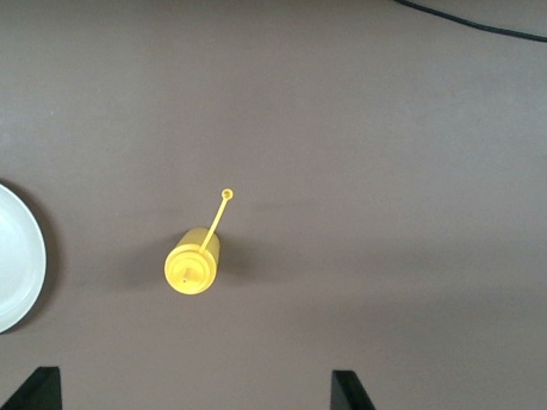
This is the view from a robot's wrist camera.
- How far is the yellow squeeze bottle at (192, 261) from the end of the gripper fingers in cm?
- 25.2 centimeters
